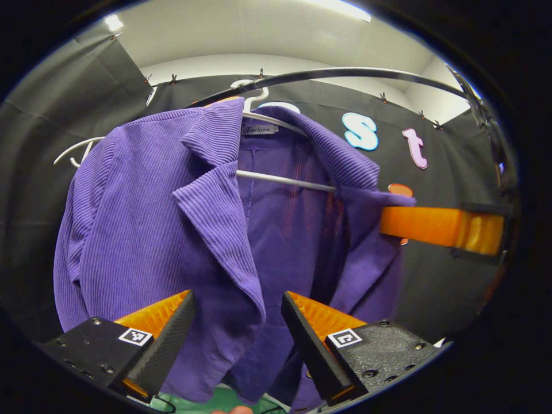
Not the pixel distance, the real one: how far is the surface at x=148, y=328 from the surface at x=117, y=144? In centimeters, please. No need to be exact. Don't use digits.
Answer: twenty-three centimetres
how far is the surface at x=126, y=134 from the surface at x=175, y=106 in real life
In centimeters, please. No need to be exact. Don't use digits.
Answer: eighty-eight centimetres
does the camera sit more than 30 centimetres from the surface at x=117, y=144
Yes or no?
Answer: no
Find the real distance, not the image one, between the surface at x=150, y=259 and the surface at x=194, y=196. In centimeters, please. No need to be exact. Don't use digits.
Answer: ten centimetres
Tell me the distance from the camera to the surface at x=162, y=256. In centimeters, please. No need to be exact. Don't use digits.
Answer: fifteen centimetres
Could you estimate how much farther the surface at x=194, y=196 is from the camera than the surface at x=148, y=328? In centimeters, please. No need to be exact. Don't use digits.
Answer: seven centimetres
